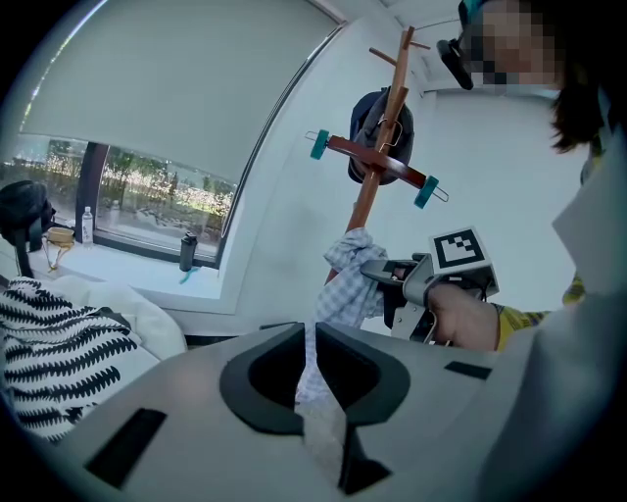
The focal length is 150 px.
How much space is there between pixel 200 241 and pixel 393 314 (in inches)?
39.84

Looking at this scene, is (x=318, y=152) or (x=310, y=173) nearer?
(x=318, y=152)

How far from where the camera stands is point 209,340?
0.697m

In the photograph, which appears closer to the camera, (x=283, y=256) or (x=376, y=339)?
(x=376, y=339)

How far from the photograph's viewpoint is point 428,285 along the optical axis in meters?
0.134

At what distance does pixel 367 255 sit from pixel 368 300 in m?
0.082

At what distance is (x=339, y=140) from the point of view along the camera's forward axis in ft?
0.822

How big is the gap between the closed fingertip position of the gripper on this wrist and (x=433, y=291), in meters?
0.135

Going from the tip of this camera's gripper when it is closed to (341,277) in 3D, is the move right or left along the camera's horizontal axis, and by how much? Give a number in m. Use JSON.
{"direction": "right", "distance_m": 0.048}

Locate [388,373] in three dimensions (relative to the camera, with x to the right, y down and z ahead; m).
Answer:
(0.034, 0.052, 0.048)

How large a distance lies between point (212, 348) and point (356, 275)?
227 mm

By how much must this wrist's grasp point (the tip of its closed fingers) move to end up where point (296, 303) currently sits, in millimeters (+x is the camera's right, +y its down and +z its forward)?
(-90, 283, 813)

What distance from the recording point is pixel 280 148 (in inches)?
21.27

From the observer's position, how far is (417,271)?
0.509ft

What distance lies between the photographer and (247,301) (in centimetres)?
73.2

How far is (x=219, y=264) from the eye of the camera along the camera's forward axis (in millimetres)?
818

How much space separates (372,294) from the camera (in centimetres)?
24.7

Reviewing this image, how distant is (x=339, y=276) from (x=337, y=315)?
74mm

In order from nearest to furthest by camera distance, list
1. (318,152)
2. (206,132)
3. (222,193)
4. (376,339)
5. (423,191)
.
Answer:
1. (376,339)
2. (423,191)
3. (318,152)
4. (206,132)
5. (222,193)

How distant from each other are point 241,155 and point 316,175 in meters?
0.397

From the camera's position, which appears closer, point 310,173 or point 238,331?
point 310,173

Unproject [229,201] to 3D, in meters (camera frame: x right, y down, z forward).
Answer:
(-0.468, -0.296, 0.792)

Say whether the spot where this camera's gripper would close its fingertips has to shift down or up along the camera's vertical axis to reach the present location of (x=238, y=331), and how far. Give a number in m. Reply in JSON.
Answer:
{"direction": "down", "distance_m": 0.431}

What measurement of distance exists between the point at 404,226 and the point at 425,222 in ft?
0.536

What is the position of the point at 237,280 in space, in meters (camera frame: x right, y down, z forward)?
(-0.340, 0.141, 0.660)

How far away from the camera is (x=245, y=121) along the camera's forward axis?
1.852ft

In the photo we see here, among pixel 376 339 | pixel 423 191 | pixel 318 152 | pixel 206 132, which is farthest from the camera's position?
pixel 206 132
